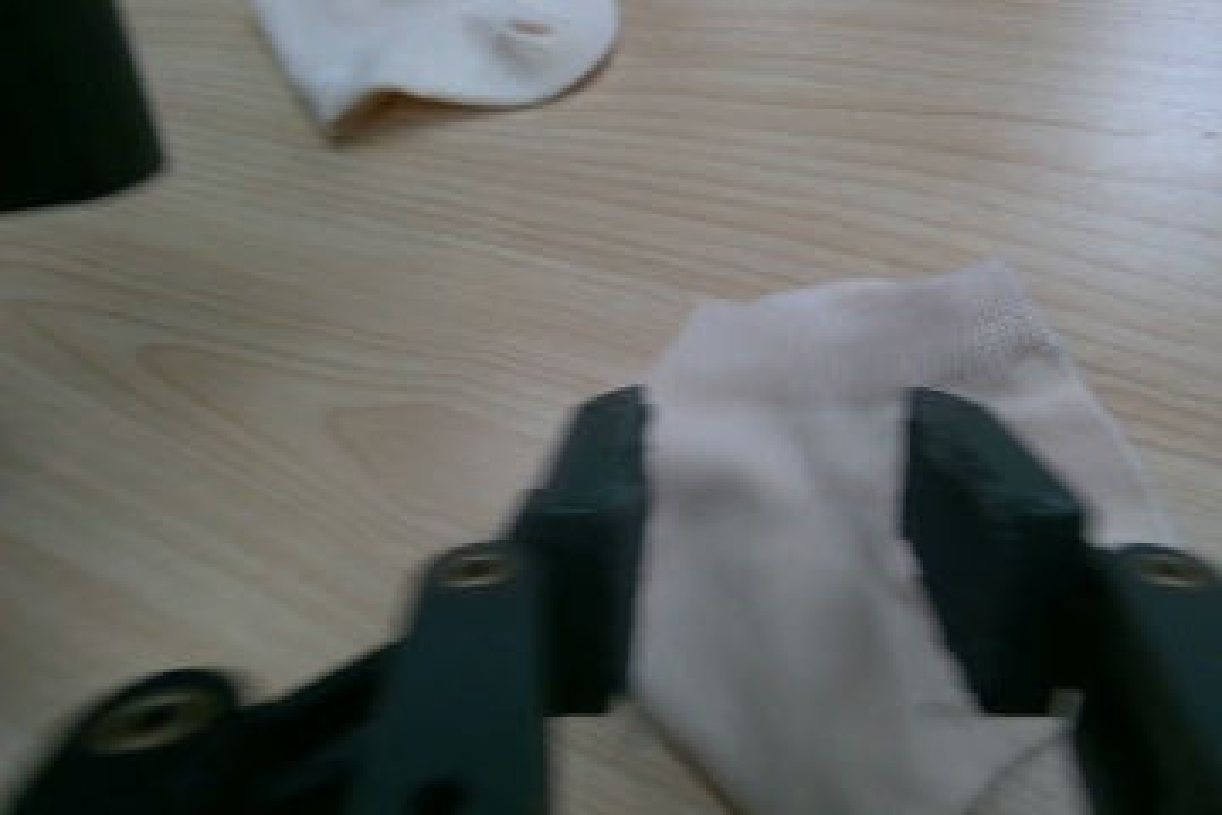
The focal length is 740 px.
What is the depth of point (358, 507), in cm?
14.6
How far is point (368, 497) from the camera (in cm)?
14.7
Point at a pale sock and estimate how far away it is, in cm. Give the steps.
Pixel: (466, 52)
Edges: (283, 64), (599, 64)
Span in pixels = 599 - 283 = 316 px
Actual span ~ 9.7 cm
Distance from the camera = focal length * actual span / span in pixels = 740 * 9.7 / 316 = 22.7 cm
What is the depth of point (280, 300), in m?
0.180
